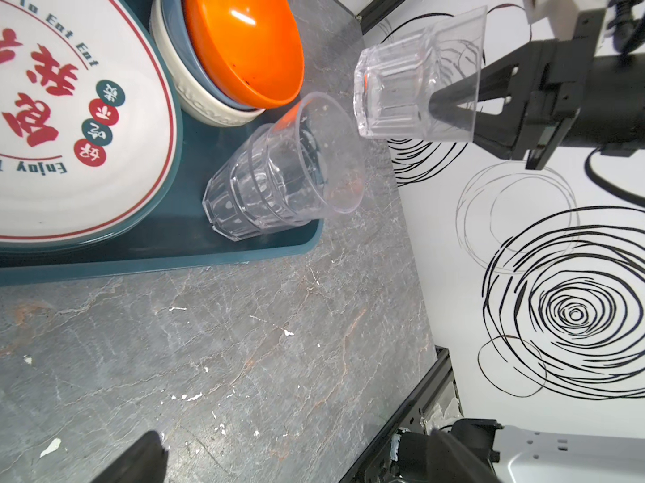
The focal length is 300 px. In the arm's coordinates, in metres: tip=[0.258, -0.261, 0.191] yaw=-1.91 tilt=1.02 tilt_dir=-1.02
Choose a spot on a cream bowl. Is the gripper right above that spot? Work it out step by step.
Cream bowl: at (205, 108)
Spot straight below the gripper: (113, 397)
Error right in the picture: about 0.026 m
Error up in the picture: about 0.218 m
Picture right, in the arm's axes = (cos(yaw), sin(yaw)) = (cos(-1.91), sin(-1.91)) = (-0.333, -0.943)
Picture up, in the arm's axes = (-sin(yaw), cos(yaw)) = (0.943, -0.333)
Move = error right * picture right + error up * picture up = 0.026 * (-0.333, -0.943) + 0.218 * (0.943, -0.333) = (0.197, -0.097) m
New position = tip + move = (0.258, -0.261) + (0.197, -0.097) = (0.455, -0.358) m
Distance to move = sqrt(0.197^2 + (-0.097)^2) = 0.220 m
Lined up (within 0.02 m)? 0.220 >= 0.02, so no
